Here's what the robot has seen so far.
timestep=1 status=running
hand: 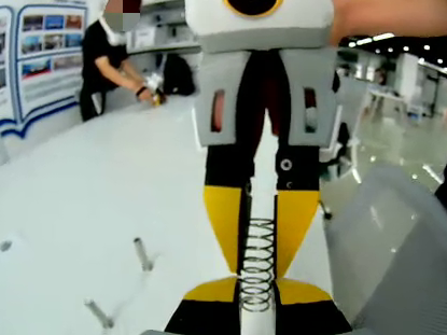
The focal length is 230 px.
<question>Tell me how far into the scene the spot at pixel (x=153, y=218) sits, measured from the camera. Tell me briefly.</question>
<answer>That's 40.7 centimetres.</answer>
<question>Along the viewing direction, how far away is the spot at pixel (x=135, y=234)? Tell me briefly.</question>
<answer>It's 36.6 centimetres away.</answer>
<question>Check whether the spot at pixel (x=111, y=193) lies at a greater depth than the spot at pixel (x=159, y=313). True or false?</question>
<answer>true</answer>
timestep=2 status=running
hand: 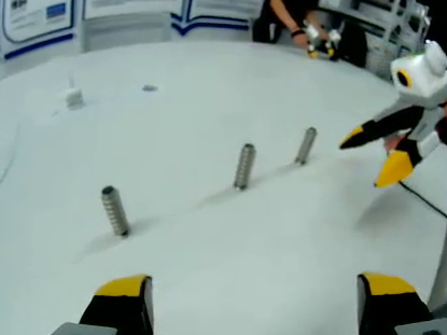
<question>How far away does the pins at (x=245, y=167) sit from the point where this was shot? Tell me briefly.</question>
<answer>Roughly 24.4 centimetres from the viewpoint.</answer>
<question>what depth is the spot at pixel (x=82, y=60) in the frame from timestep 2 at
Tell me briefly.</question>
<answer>Somewhere near 64.6 centimetres.</answer>
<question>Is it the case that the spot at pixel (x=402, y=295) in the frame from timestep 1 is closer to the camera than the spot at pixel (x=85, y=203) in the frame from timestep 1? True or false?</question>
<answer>true</answer>
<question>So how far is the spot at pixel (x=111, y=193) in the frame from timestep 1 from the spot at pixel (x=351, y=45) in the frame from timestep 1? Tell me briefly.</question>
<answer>Around 610.1 centimetres, point to point.</answer>
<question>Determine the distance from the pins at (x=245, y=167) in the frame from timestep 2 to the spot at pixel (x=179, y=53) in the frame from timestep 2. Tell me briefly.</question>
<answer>My estimate is 69.0 centimetres.</answer>
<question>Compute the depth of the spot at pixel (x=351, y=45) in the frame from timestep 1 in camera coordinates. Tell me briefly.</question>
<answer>I'd say 447.7 centimetres.</answer>
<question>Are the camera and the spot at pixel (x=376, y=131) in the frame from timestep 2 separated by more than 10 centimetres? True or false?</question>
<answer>true</answer>
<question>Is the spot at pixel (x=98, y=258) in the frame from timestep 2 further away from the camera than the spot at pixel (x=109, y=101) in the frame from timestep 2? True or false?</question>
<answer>false</answer>
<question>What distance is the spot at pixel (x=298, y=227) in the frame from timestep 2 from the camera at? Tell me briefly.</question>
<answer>Around 22.9 centimetres.</answer>
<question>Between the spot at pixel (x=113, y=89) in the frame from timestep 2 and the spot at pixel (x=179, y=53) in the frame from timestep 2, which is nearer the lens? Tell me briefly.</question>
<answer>That's the spot at pixel (x=113, y=89) in the frame from timestep 2.</answer>
